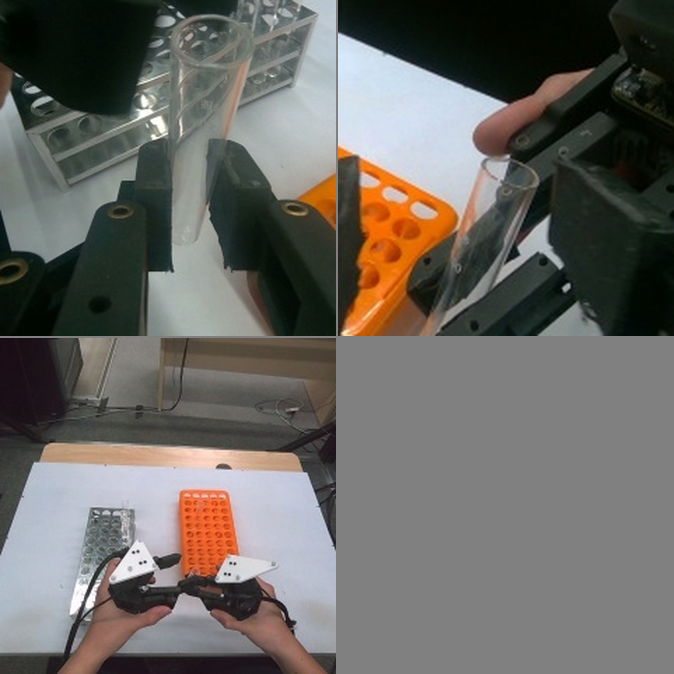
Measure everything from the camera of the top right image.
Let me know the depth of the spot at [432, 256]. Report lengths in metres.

0.136

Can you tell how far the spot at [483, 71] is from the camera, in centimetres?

117.4

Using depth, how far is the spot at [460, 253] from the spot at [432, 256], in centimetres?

2.4

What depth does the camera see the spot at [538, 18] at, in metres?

1.062

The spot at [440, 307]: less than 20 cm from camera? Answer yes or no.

yes

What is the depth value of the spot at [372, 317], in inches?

7.7

